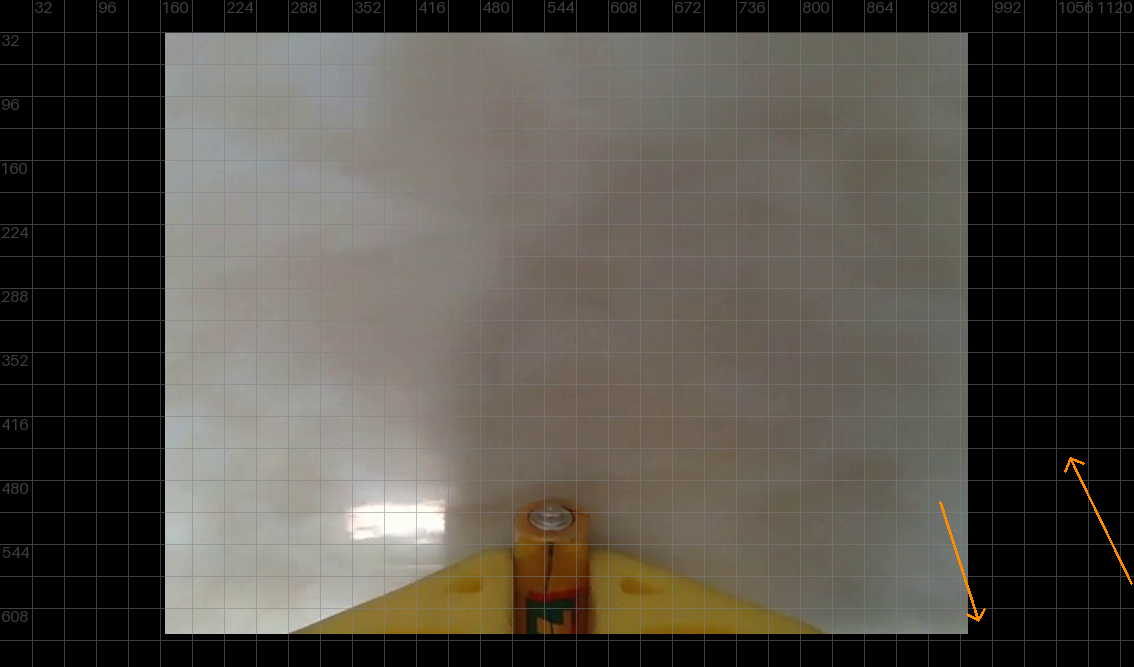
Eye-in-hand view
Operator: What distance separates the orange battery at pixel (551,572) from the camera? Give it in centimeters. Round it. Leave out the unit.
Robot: 8
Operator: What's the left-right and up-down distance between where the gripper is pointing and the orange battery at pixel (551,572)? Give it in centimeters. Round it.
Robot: 0 left, 1 up
